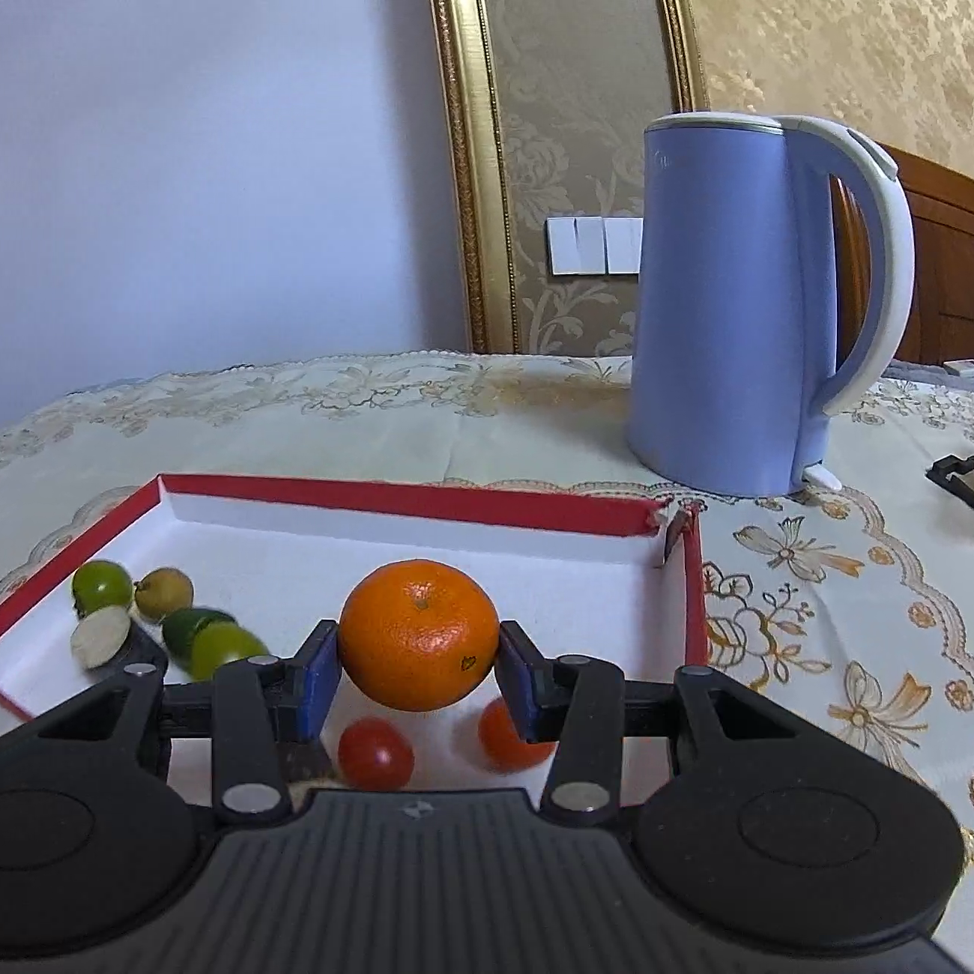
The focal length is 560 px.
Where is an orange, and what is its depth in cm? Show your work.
Pixel: (416, 623)
Opposite edges: (338, 635), (497, 635)
Apparent size = 497 - 338 = 159 px
Actual size ~ 3.6 cm
Depth = focal length * actual size / apparent size = 560 * 3.6 / 159 = 12.7 cm
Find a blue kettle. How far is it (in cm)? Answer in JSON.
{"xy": [737, 383], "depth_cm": 28.2}
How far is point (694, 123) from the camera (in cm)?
23.3
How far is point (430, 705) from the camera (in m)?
0.121
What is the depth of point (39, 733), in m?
0.062
